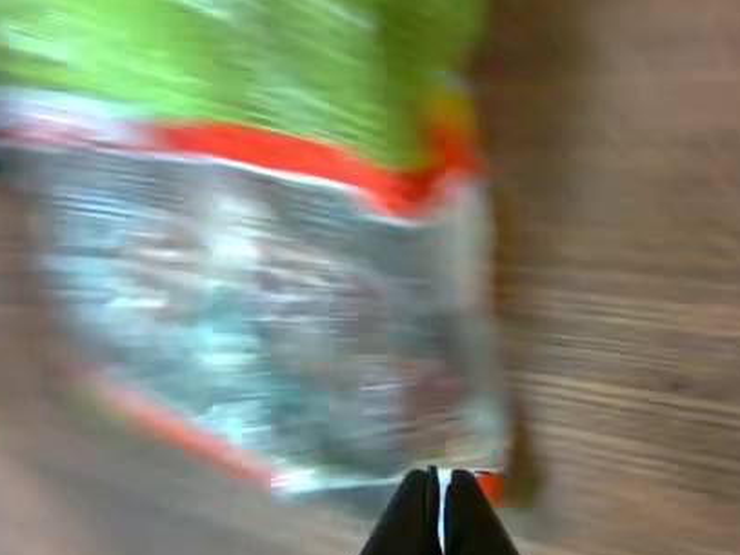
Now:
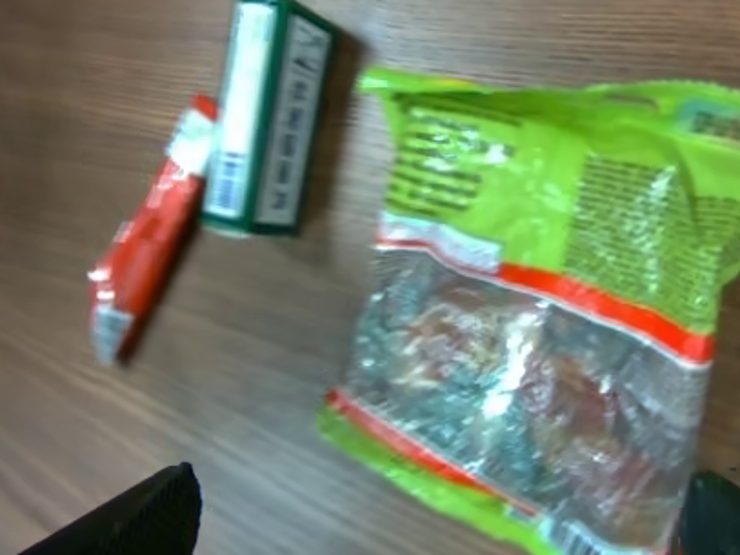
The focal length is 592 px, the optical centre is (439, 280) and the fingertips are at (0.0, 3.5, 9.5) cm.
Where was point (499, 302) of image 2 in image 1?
[181, 182]
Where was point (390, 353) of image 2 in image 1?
[108, 299]
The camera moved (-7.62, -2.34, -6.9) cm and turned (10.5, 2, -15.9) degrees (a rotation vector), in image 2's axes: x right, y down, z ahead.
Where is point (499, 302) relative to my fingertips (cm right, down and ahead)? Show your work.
Same point in image 1: (181, 182)
Lens distortion: small
With the camera's turn undone = (181, 182) rotated by (-10.5, -2, 15.9) degrees = (185, 220)
Shift in x = 185 − 499 = -314 px
Pixels from centre = 185 − 439 = -254 px
Depth = (focal length × move right − pixels from centre × move ahead) / shift = (592 × (-7.62) − (-254) × (-6.9)) / (-314) = (-4511.04 − 1752.6) / (-314) = -6263.64 / (-314) = 19.9 cm
Right of the camera = (x − centre x) × depth / focal length = (499 − 439) × 19.9 / 592 = 2.0 cm
Down from the camera = (y − centre y) × depth / focal length = (302 − 280) × 19.9 / 592 = 0.7 cm
From the fingertips = (right, down, depth) − fingertips = (2.0, 0.7, 19.9) − (0.0, 3.5, 9.5) = (2.0, -2.8, 10.4) cm
Would the fingertips close on that exact spot? no
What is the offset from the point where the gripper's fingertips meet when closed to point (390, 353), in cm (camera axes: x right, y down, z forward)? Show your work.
Same point in image 1: (108, 299)
Lens distortion: small
With the camera's turn undone = (108, 299) rotated by (-10.5, -2, 15.9) degrees = (70, 311)
Shift in x = 70 − 390 = -320 px
Pixels from centre = 70 − 439 = -369 px
Depth = (focal length × move right − pixels from centre × move ahead) / shift = (592 × (-7.62) − (-369) × (-6.9)) / (-320) = (-4511.04 − 2546.1) / (-320) = -7057.14 / (-320) = 22.1 cm
Right of the camera = (x − centre x) × depth / focal length = (390 − 439) × 22.1 / 592 = -1.8 cm
Down from the camera = (y − centre y) × depth / focal length = (353 − 280) × 22.1 / 592 = 2.7 cm
From the fingertips = (right, down, depth) − fingertips = (-1.8, 2.7, 22.1) − (0.0, 3.5, 9.5) = (-1.8, -0.8, 12.6) cm
Would the fingertips close on that exact spot? no
